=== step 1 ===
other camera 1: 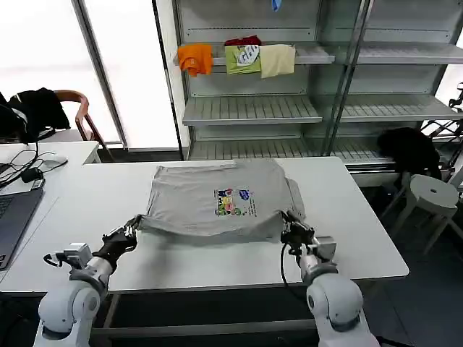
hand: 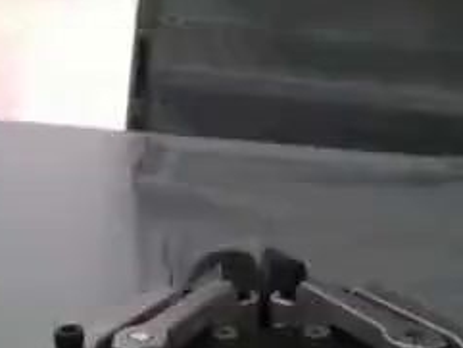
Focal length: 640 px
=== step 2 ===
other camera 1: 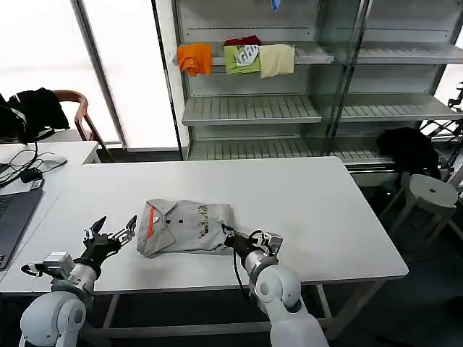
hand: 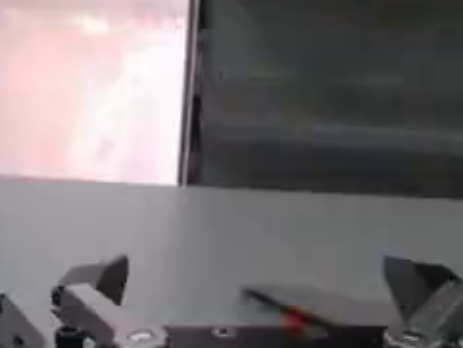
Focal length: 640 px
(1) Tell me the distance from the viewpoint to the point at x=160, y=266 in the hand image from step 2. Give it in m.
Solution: I'd say 0.51 m.
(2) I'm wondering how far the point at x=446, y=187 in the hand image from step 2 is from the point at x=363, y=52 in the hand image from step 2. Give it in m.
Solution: approx 0.41 m
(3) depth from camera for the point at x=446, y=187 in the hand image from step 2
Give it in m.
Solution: Looks like 1.64 m.
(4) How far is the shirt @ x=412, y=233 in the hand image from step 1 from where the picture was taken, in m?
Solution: 0.51 m from the camera.
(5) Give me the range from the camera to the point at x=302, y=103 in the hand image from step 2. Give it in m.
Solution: 1.38 m or so.
